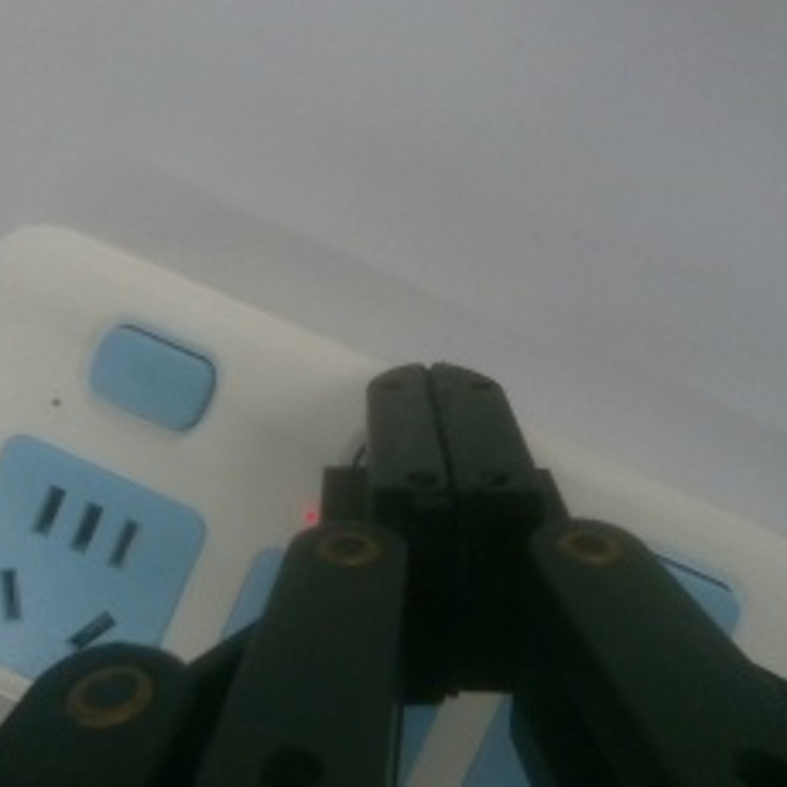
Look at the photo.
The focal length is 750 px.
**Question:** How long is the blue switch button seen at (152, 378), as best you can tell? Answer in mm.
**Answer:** 19 mm, roughly.

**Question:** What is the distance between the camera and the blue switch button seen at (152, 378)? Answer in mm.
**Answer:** 111 mm, roughly.

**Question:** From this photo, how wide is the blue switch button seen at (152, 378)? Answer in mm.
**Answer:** 12 mm wide.

